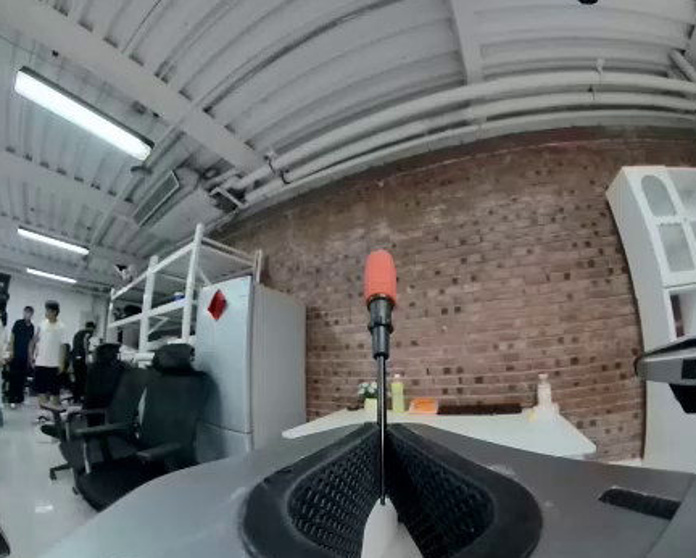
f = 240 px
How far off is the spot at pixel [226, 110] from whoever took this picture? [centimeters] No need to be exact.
170 cm
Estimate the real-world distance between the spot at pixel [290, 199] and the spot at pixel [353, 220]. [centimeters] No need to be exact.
78 cm
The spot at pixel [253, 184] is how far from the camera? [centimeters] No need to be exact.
216 cm
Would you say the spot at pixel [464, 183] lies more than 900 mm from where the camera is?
Yes
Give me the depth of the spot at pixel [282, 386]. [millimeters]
1398 mm
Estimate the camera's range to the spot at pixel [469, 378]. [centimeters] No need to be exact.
117 cm
